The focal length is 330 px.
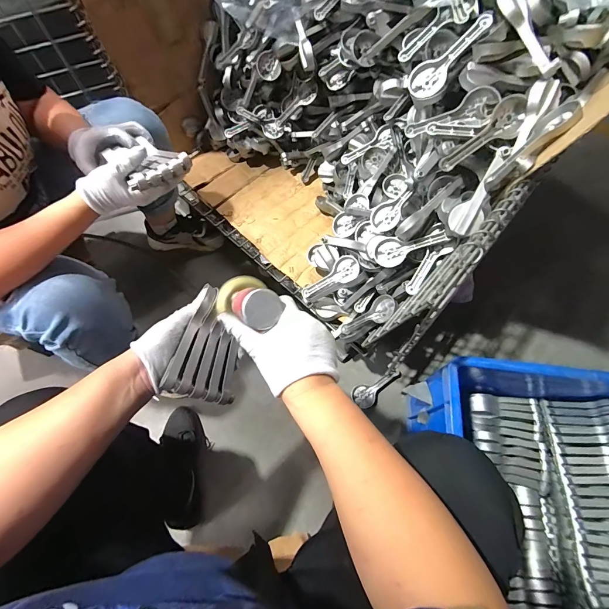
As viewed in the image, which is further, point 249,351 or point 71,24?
point 71,24

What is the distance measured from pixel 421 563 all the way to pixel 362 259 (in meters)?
0.51

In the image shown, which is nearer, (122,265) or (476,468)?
(476,468)

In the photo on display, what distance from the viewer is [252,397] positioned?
0.79 m

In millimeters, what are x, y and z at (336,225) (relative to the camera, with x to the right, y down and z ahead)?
(72, -175, 729)

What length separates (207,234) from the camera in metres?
0.93

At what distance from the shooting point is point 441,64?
0.53 meters

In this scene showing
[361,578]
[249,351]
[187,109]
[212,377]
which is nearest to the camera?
[361,578]

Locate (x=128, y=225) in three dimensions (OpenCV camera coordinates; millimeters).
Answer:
(-533, -241, 995)

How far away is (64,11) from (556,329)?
1270mm

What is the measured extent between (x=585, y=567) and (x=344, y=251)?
66.5 cm

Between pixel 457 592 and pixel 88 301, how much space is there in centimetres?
52.7

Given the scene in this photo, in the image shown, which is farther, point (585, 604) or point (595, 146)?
point (595, 146)

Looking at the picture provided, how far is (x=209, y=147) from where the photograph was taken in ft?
3.05

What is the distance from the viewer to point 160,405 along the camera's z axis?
31.29 inches

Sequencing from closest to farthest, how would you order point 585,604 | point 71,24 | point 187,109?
point 585,604
point 71,24
point 187,109

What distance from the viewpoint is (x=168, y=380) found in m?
0.35

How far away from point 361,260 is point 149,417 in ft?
2.00

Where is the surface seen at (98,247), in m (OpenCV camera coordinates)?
(-0.592, -0.162, 0.941)

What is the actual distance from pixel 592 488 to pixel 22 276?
94.4cm

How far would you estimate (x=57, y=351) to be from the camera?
1.620ft

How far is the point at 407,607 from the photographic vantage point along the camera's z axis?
0.23 m

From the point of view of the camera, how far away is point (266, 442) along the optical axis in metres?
0.76
